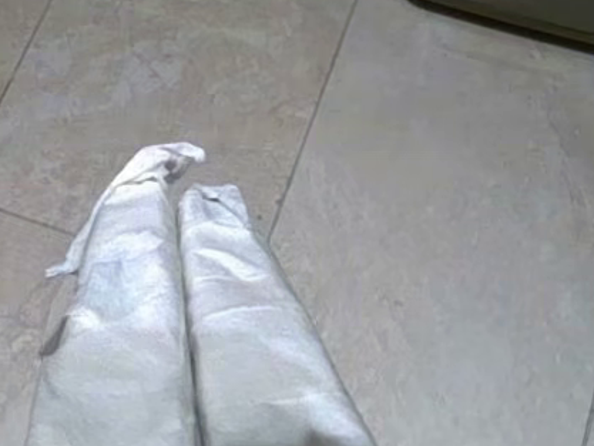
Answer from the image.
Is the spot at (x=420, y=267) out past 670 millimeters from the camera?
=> Yes
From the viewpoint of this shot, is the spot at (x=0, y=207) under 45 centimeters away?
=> No
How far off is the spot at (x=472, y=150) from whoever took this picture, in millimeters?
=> Around 1053 millimeters
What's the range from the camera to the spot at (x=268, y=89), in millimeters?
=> Around 1069 millimeters
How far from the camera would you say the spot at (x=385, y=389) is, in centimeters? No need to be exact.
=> Around 93 centimeters
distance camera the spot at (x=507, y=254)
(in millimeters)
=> Around 1004 millimeters
